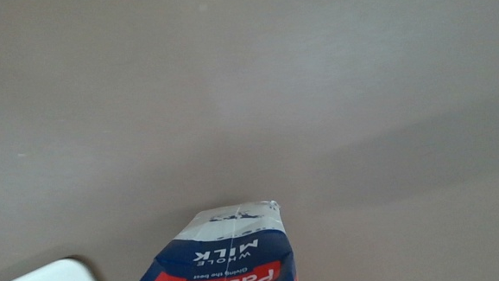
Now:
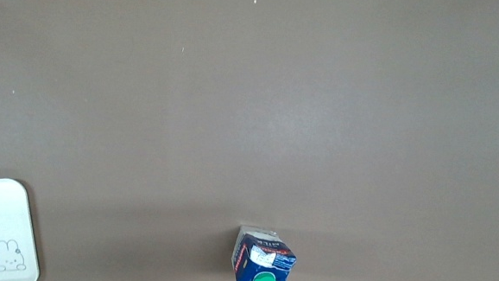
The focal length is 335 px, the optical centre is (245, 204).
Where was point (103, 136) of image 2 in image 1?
[145, 170]
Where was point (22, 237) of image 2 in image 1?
out of view
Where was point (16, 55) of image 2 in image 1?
[6, 109]
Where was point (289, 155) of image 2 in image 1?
[404, 104]
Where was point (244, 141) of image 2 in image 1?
[332, 108]
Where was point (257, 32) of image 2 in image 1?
out of view
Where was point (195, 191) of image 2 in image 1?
[286, 199]
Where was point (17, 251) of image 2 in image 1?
out of view
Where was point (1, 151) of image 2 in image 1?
[40, 230]
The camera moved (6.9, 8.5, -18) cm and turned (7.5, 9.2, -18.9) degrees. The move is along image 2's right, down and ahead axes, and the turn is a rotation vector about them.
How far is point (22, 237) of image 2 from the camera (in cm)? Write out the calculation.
In image 1: out of view, so can't triangulate
Estimated depth ≈ 64.5 cm
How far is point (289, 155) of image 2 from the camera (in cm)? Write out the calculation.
In image 1: (404, 104)
Lens distortion: small
With the camera's turn undone = (404, 104) rotated by (-7.5, -9.2, 18.9) degrees = (355, 198)
Parallax in x = 355 − 289 = 66 px
Pixels from centre = 355 − 245 = 110 px
Depth = (focal length × move right − pixels from centre × move ahead) / parallax = (335 × 6.9 − 110 × (-18)) / 66 = (2311.5 − (-1980)) / 66 = 4291.5 / 66 = 65.0 cm
